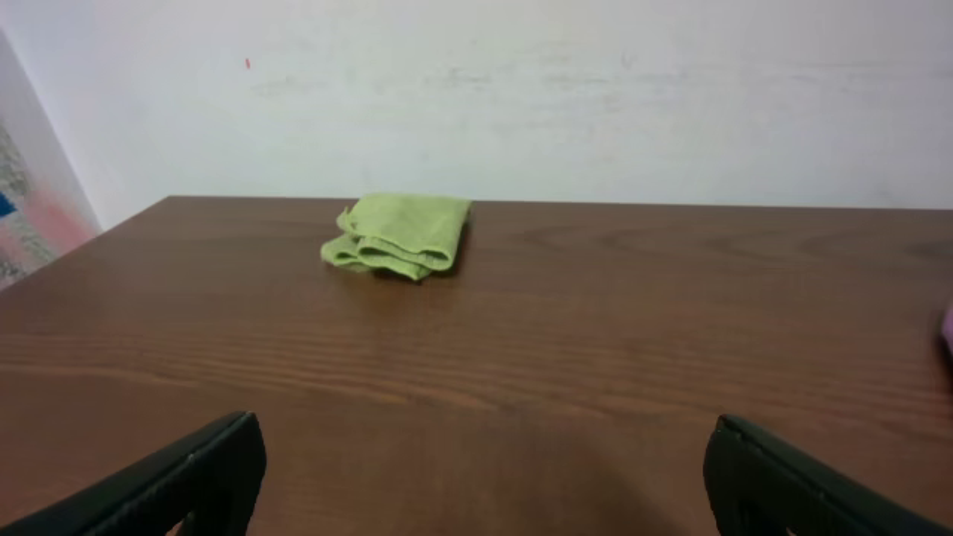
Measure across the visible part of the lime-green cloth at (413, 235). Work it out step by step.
Real span ≈ 12.6 cm
Endpoints: (337, 224), (457, 242)
Span in the image = √((457 - 337)² + (242 - 224)²) = 121 px
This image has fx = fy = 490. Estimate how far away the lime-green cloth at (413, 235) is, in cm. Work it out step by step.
Distance from the camera = focal length × real span / span in the image = 490 × 12.6 / 121 = 51.0 cm
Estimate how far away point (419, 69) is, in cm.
59.1
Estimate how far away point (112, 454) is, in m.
0.306
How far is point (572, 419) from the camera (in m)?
0.316
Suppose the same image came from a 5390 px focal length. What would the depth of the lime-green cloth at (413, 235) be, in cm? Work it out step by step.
Distance from the camera = focal length × real span / span in the image = 5390 × 12.6 / 121 = 561.3 cm
